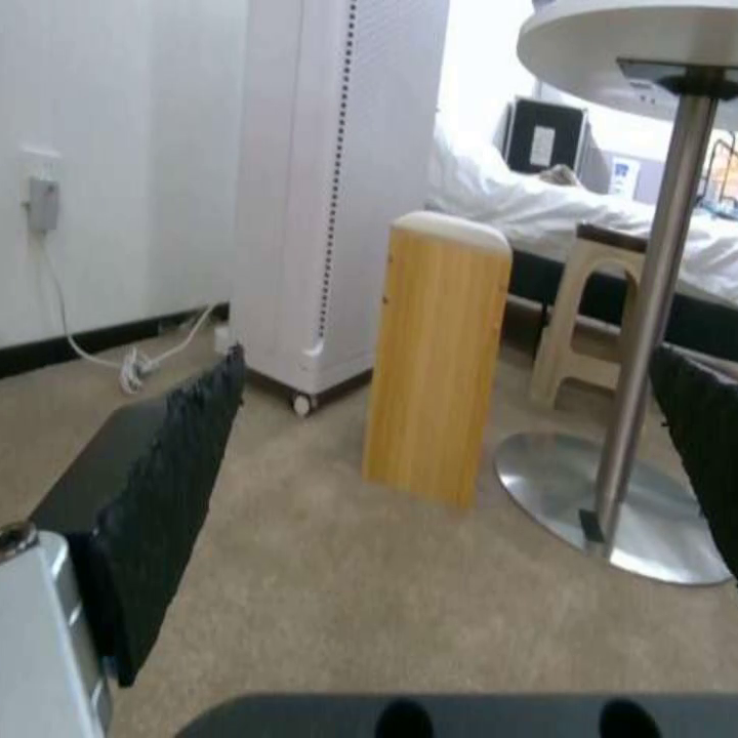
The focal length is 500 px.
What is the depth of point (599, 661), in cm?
73.6
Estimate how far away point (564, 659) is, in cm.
72.7
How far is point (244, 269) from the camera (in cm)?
124.2
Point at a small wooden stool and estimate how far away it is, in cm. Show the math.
Pixel: (445, 298)
Endpoints: (377, 350), (495, 367)
Span in the image = √((495 − 377)² + (367 − 350)²) = 119 px
Actual span ≈ 23.4 cm
Distance from the camera = focal length × actual span ÷ span in the image = 500 × 23.4 ÷ 119 = 98.3 cm
